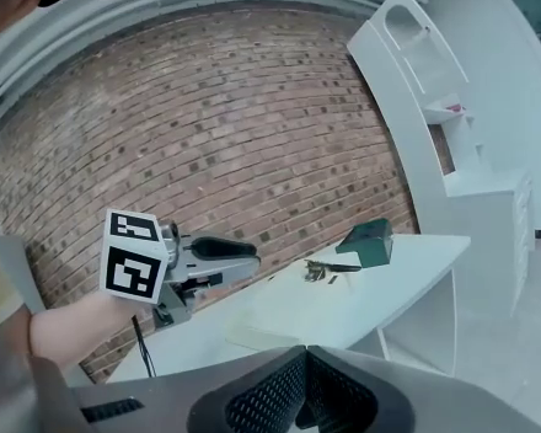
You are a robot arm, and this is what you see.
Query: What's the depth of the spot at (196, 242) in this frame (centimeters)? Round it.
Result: 26 centimetres
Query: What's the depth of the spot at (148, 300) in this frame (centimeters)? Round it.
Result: 18 centimetres
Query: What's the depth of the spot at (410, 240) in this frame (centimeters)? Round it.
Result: 49 centimetres
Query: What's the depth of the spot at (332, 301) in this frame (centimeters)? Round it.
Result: 31 centimetres
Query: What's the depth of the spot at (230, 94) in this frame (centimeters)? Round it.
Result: 90 centimetres
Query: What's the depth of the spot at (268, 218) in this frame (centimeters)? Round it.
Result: 88 centimetres
